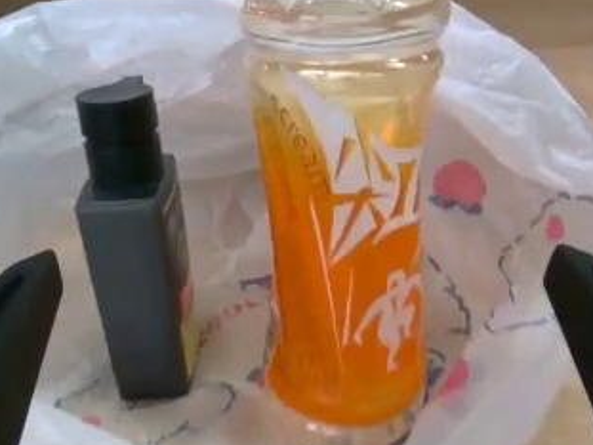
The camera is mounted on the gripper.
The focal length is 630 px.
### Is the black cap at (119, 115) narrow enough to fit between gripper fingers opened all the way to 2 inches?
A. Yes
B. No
A.

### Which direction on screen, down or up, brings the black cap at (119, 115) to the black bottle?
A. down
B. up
A.

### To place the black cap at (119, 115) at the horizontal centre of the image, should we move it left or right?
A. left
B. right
B.

